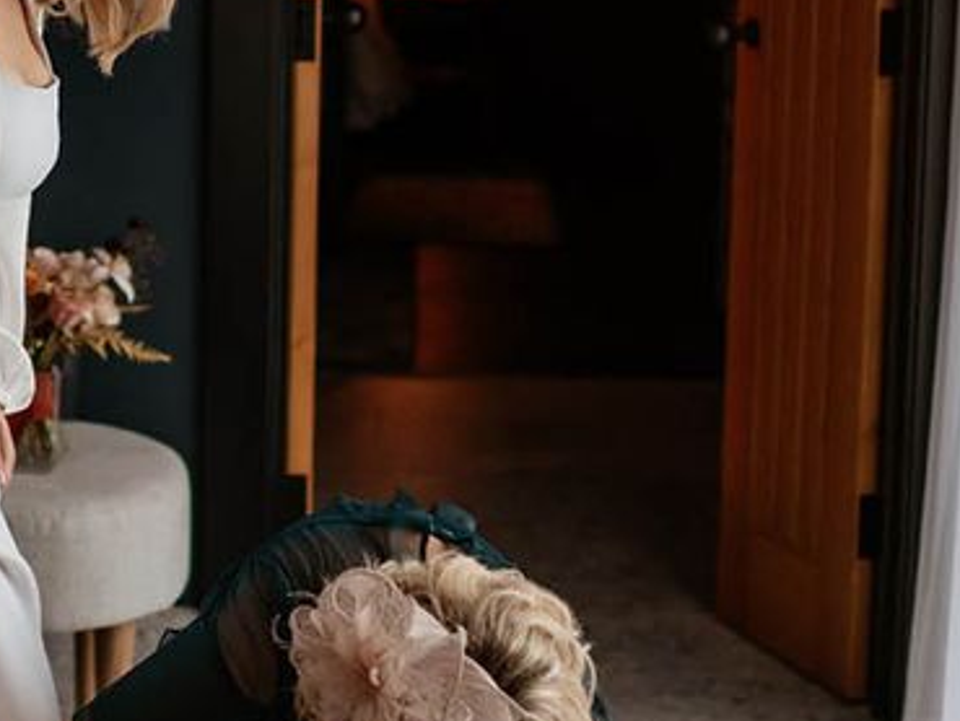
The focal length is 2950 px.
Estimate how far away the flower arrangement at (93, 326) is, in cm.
466.0
